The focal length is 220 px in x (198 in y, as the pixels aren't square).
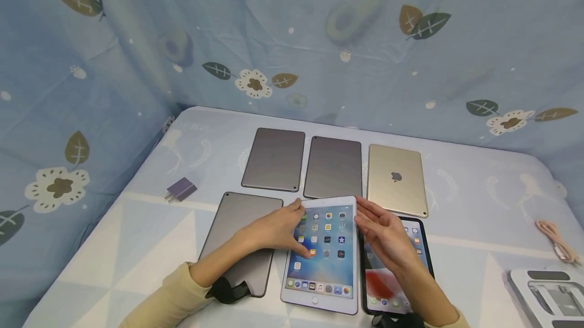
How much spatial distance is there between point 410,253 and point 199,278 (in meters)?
0.301

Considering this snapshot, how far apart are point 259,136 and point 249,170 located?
0.120 meters

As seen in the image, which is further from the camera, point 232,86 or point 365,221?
point 232,86

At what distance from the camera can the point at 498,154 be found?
2.034 ft

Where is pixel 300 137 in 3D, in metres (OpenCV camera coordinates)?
(0.017, -0.083, 0.588)

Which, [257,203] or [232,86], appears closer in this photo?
[257,203]

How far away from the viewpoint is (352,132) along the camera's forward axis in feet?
2.004

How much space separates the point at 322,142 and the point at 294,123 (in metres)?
0.106

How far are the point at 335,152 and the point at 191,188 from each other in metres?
0.356

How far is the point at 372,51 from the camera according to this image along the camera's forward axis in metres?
0.427

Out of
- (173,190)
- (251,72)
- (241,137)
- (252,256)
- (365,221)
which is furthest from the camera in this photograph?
(241,137)

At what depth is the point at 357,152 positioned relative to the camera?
1.858 ft

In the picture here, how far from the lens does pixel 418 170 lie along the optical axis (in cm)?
54.8

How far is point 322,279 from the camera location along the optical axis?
13.85 inches

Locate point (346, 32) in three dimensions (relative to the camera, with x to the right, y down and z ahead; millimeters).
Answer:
(99, -276, 404)

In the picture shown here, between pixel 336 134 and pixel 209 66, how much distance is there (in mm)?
373

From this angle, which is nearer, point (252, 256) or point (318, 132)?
point (252, 256)

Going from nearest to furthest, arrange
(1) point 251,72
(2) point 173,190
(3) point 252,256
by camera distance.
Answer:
(3) point 252,256 < (2) point 173,190 < (1) point 251,72

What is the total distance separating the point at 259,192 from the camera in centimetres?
48.2

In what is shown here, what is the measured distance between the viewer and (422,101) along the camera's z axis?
51.5 centimetres

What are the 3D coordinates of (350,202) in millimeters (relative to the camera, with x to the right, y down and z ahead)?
(105, 79, 405)

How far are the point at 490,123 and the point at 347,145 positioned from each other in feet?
1.138

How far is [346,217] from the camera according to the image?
15.42 inches
